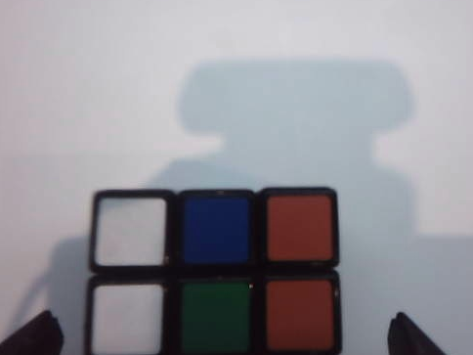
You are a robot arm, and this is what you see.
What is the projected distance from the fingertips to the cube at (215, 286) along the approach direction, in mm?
8 mm.
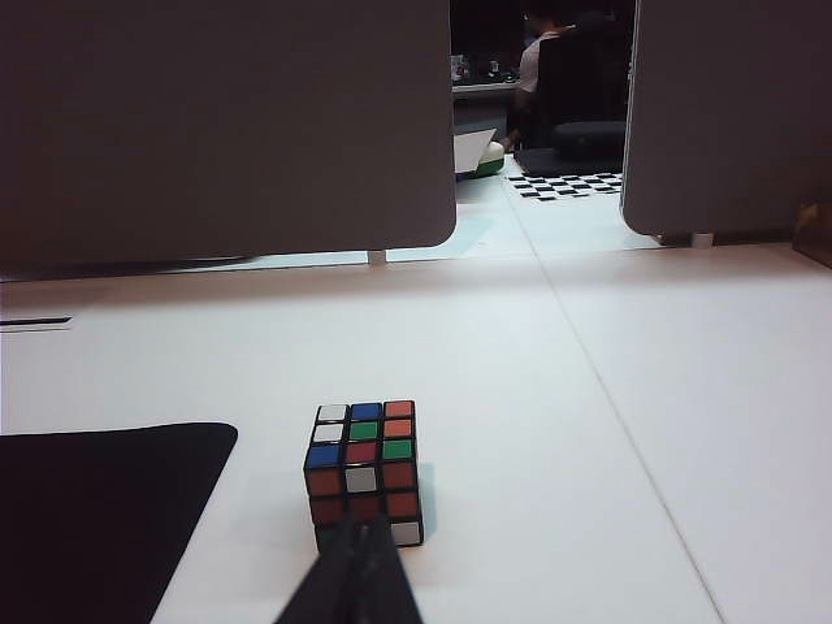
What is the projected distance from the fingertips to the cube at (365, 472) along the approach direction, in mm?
151 mm.
